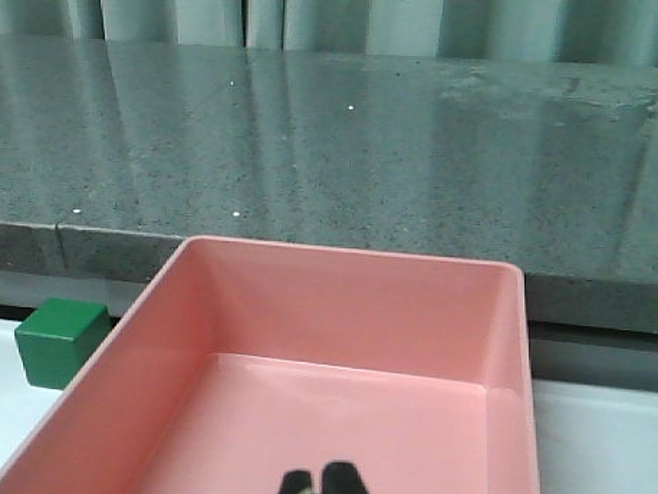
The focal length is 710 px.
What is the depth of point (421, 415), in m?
0.505
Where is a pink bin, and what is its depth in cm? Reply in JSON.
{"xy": [263, 359], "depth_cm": 55.6}
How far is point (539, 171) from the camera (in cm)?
66.1
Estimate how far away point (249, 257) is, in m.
0.513
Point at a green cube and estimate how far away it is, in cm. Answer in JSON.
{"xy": [55, 341], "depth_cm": 50.4}
